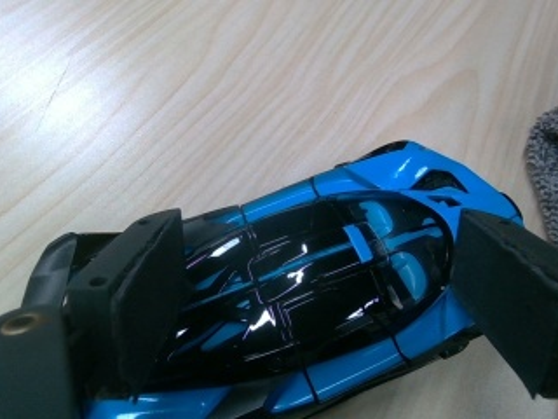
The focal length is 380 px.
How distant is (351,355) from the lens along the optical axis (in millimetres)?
87

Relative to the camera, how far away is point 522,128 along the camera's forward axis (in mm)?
166

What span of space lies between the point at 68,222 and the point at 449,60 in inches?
7.55

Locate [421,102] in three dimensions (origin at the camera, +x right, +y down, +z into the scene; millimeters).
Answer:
(66, -50, 176)

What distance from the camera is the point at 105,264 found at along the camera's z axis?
69 millimetres

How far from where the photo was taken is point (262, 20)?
0.21 m

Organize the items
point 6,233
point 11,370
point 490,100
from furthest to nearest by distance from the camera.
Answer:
point 490,100
point 6,233
point 11,370

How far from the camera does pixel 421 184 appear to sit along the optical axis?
0.11m

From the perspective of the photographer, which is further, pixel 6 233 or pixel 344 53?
pixel 344 53

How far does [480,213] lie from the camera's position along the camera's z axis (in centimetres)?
8.9

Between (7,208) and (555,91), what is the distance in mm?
249

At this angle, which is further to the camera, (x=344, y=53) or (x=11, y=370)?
(x=344, y=53)

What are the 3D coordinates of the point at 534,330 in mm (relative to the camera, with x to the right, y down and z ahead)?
(46, 22, 67)

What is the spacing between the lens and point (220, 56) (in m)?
0.20

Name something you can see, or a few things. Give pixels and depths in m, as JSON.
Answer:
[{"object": "blue toy car", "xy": [304, 295], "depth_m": 0.089}]

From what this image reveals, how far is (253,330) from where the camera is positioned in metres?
0.09
